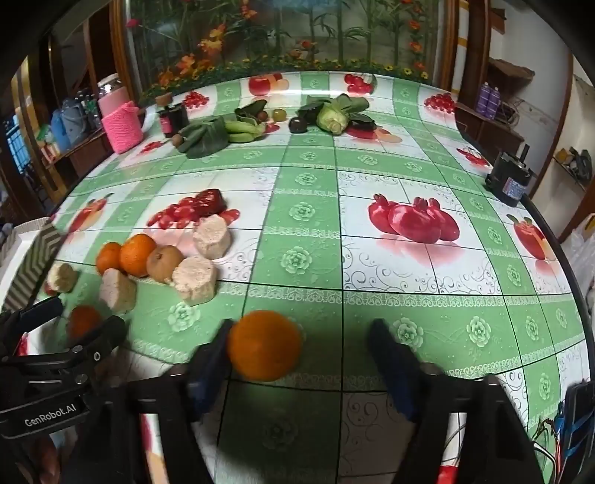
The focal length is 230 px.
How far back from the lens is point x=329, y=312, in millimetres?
130 millimetres
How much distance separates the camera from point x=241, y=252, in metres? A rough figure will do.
0.16 metres
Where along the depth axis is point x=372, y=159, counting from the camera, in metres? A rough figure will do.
0.24 metres
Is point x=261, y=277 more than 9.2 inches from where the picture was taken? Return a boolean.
false
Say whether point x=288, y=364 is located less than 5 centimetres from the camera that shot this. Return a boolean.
false
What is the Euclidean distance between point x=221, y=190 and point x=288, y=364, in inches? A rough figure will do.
7 inches
